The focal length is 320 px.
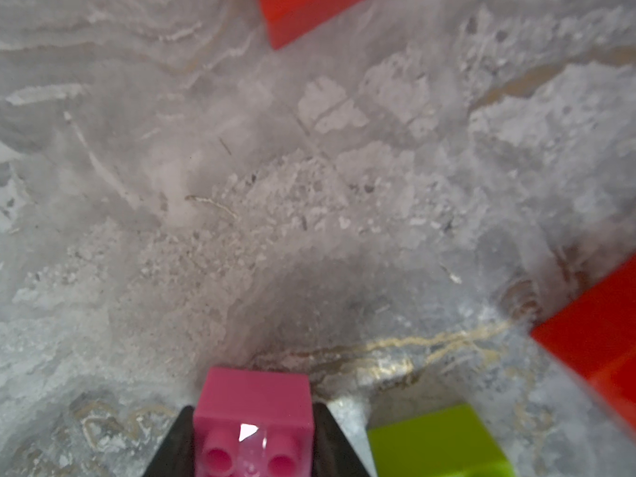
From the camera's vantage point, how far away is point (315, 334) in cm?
9.7

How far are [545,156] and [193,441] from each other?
0.110 meters

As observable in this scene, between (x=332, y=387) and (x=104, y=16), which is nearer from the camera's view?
(x=104, y=16)

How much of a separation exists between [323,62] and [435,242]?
0.053 meters

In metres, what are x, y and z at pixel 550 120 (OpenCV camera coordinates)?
(0.054, -0.026, 0.088)

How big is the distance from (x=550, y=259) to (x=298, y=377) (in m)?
0.073

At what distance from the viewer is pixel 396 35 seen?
0.081 meters

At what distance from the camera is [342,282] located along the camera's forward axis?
0.094m

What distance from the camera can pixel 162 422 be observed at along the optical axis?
10.2cm

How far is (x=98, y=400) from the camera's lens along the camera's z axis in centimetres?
9.9

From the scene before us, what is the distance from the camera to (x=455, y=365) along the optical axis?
0.102m

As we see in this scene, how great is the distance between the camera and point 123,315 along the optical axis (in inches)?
3.64

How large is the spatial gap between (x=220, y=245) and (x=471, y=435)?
8.5cm

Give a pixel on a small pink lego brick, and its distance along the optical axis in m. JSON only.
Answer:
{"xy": [252, 406], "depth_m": 0.080}

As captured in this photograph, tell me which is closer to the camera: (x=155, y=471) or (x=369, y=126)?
(x=155, y=471)

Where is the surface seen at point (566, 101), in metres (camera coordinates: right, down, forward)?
(0.056, -0.030, 0.087)

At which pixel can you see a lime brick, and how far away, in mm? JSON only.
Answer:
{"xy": [445, 457], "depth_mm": 90}

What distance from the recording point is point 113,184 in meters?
0.083
